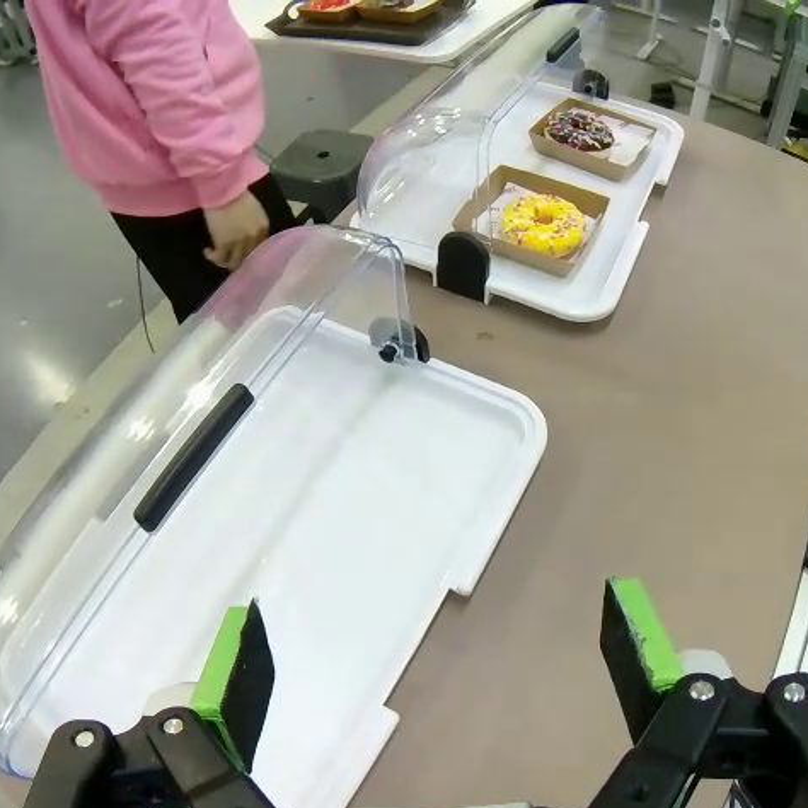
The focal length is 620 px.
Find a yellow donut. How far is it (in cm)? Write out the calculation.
Pixel: (542, 222)
Edge pixels: (505, 212), (583, 233)
Apparent size = sqrt((583 - 505)**2 + (233 - 212)**2) = 81 px
Physical size ~ 8.8 cm
Distance = focal length * physical size / apparent size = 620 * 8.8 / 81 = 67.4 cm
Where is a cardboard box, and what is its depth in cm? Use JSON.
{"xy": [592, 203], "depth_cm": 67.3}
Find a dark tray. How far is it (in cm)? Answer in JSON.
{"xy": [421, 33], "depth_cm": 101.9}
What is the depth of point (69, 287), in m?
2.046
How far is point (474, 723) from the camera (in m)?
0.407
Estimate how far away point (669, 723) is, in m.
0.085
